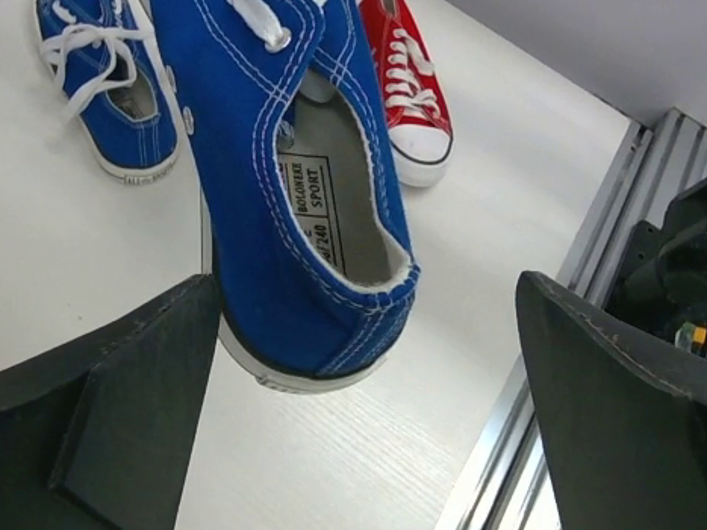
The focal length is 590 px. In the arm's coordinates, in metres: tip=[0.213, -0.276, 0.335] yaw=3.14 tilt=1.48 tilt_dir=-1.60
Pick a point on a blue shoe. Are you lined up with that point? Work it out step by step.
Blue shoe: pixel (97, 53)
Spot straight below the gripper: (365, 289)
Gap right in the picture: about -0.169 m
Gap up in the picture: about 0.311 m
Picture right, in the arm's axes = (cos(yaw), sin(yaw)) = (cos(3.14), sin(3.14)) = (-1.000, 0.002)
Picture up, in the arm's axes = (-sin(yaw), cos(yaw)) = (-0.002, -1.000)
Move = gap right * picture right + gap up * picture up = -0.169 * (-1.000, 0.002) + 0.311 * (-0.002, -1.000) = (0.168, -0.311) m
Goal = tip + move = (0.213, -0.276) + (0.168, -0.311) = (0.381, -0.587) m
Distance to move = sqrt(0.168^2 + (-0.311)^2) = 0.353 m
Lined up (within 0.02 m)? 0.353 >= 0.02, so no
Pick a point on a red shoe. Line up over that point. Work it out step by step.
Red shoe: pixel (420, 121)
Spot straight below the gripper: (365, 289)
Gap right in the picture: about 0.115 m
Gap up in the picture: about 0.324 m
Picture right, in the arm's axes = (cos(yaw), sin(yaw)) = (cos(3.14), sin(3.14)) = (-1.000, 0.002)
Picture up, in the arm's axes = (-sin(yaw), cos(yaw)) = (-0.002, -1.000)
Move = gap right * picture right + gap up * picture up = 0.115 * (-1.000, 0.002) + 0.324 * (-0.002, -1.000) = (-0.116, -0.324) m
Goal = tip + move = (0.213, -0.276) + (-0.116, -0.324) = (0.097, -0.600) m
Distance to move = sqrt((-0.116)^2 + (-0.324)^2) = 0.344 m
Already lined up (within 0.02 m)? 0.344 >= 0.02, so no
